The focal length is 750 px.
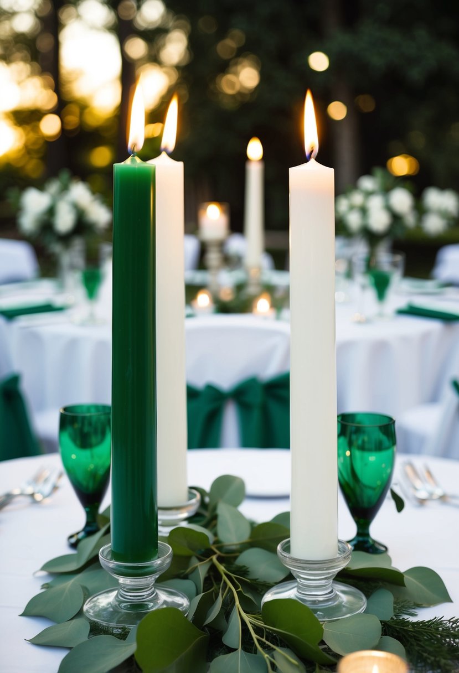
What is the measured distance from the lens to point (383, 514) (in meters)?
1.11

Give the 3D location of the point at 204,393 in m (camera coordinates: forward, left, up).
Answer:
(2.22, 0.07, -0.17)

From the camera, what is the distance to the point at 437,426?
2.42 m

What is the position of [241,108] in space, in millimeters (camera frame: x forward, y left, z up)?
(14727, -240, 4482)

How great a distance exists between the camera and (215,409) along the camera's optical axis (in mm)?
2223

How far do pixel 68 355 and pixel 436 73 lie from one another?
39.8 feet

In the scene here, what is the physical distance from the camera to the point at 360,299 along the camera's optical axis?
2676 mm

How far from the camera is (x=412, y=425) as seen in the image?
258cm

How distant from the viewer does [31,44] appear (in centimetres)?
1652

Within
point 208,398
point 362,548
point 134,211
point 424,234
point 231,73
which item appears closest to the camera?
point 134,211

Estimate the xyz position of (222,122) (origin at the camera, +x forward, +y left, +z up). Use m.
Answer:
(14.73, 0.13, 4.22)

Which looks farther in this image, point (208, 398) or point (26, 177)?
point (26, 177)

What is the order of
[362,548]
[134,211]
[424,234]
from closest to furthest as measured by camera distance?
[134,211]
[362,548]
[424,234]

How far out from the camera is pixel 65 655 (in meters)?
0.71

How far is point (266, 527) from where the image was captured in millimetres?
873

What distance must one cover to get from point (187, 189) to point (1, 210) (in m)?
6.95

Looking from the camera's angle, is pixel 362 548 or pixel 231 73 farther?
pixel 231 73

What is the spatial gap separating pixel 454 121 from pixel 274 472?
13.8 metres

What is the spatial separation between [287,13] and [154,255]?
1387 cm

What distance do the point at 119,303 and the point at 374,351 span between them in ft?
6.03

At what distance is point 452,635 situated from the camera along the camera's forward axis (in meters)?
0.70

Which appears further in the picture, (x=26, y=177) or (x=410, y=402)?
(x=26, y=177)

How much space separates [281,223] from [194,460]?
16.6m
